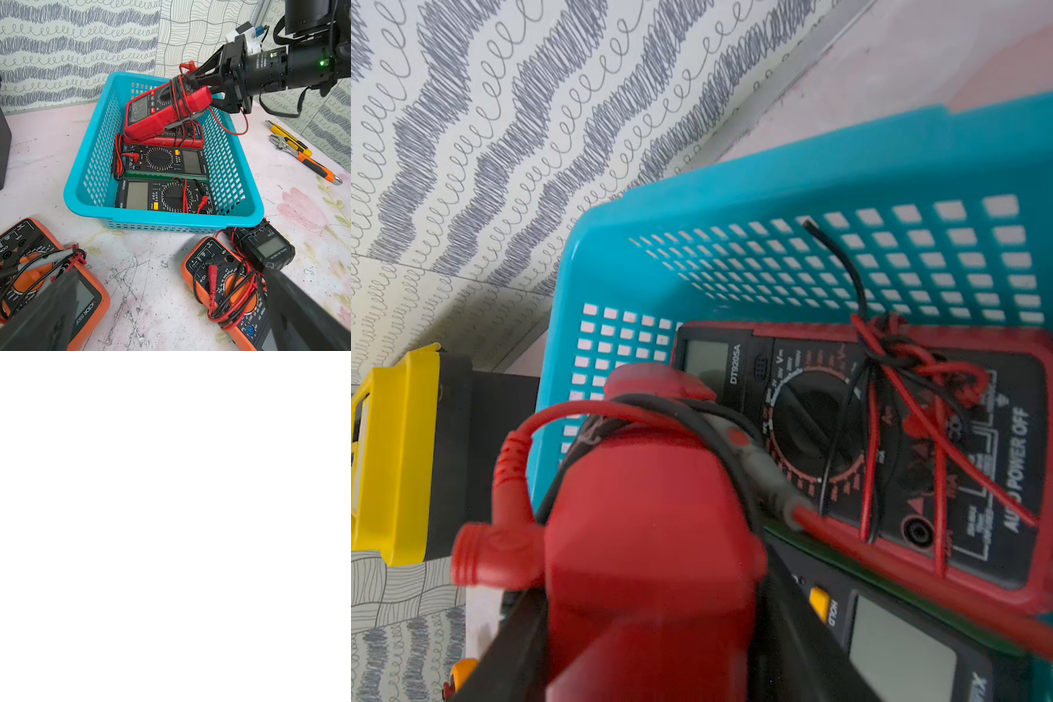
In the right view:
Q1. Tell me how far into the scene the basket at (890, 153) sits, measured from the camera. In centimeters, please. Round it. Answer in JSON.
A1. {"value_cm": 11}

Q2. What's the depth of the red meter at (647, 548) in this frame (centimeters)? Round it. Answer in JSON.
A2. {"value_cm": 7}

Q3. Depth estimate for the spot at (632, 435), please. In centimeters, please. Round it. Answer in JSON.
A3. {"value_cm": 9}

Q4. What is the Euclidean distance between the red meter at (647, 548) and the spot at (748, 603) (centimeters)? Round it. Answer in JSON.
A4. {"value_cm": 2}

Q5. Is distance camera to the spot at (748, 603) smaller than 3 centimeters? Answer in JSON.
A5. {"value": false}

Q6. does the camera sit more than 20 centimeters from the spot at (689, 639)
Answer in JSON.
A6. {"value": false}

